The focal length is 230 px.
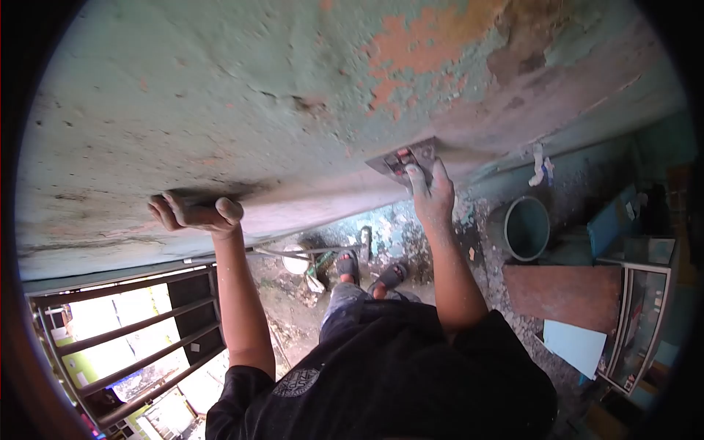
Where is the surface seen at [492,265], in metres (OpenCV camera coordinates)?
(0.899, 0.345, 1.314)

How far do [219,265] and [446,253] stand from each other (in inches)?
14.32

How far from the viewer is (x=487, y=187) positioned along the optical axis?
1331 mm

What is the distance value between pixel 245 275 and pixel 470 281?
0.374 m

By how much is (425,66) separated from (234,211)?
245mm

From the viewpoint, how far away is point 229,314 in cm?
30.2

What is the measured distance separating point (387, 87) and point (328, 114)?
0.047 metres

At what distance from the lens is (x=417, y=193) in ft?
1.057

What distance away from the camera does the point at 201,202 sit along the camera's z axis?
0.221 m

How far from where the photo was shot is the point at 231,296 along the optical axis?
301 mm

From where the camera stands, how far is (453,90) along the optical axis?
0.488ft

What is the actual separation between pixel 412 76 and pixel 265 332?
0.424m

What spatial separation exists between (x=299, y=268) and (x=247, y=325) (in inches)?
43.45

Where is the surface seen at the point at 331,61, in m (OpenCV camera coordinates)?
(-0.015, -0.078, 0.095)

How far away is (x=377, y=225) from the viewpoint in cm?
142.2

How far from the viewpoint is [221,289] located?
308 mm

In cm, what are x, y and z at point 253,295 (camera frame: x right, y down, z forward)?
(-17.7, 13.4, 32.6)

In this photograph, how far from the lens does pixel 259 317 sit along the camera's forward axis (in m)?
0.328
